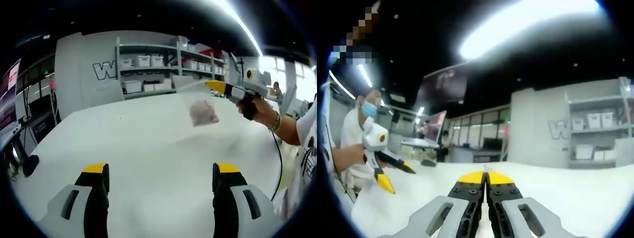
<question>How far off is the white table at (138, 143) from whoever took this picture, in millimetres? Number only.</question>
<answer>293</answer>
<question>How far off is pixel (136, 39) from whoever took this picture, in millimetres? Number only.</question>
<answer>2696</answer>
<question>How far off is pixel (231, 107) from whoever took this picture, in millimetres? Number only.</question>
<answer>636</answer>
